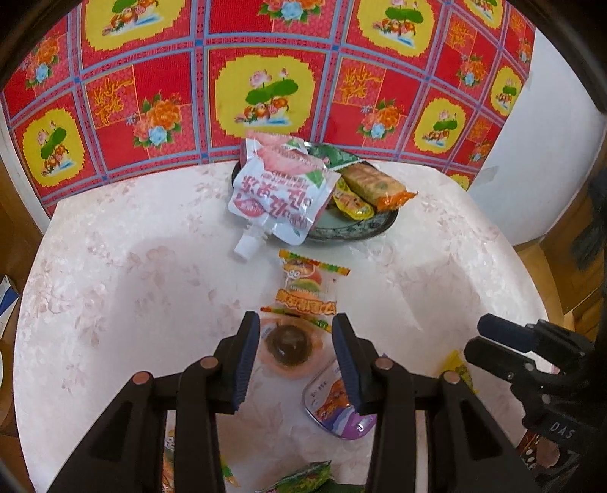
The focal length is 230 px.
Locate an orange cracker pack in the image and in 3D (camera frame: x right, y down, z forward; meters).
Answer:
(379, 184), at (0.085, -0.073, 0.211)

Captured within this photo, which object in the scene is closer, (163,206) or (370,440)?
(370,440)

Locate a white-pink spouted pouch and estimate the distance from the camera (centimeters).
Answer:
(280, 193), 16.3 centimeters

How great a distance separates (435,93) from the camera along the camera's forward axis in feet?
0.770

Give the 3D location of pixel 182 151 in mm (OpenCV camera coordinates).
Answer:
(-138, -133, 243)

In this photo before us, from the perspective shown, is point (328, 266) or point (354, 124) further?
point (354, 124)

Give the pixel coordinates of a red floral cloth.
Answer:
(265, 76)

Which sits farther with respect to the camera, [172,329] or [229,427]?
[172,329]

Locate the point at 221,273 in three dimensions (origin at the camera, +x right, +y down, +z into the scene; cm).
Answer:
(-5.5, 1.2, 17.0)

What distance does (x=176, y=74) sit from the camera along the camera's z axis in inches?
6.41

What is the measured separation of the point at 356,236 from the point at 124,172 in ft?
0.964

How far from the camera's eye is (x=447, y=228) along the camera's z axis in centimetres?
23.9

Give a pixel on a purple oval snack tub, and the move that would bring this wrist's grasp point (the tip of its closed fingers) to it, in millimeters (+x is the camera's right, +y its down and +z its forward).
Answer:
[334, 406], offset (23, 48, -21)

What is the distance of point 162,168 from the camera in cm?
25.0

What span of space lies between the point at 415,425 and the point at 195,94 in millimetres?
304

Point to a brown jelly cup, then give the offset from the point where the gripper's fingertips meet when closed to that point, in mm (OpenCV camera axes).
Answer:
(288, 347), offset (-3, 20, 5)

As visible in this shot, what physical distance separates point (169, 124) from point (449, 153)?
468 mm

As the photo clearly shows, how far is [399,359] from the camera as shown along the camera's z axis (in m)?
0.146

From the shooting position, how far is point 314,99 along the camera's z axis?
233mm

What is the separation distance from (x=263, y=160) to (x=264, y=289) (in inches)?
4.02

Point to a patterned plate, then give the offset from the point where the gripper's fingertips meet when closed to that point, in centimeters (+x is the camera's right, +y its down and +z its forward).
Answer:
(353,230), offset (5.4, -6.0, 7.4)

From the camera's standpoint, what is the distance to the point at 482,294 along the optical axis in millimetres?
186

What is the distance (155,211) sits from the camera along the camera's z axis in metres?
0.200
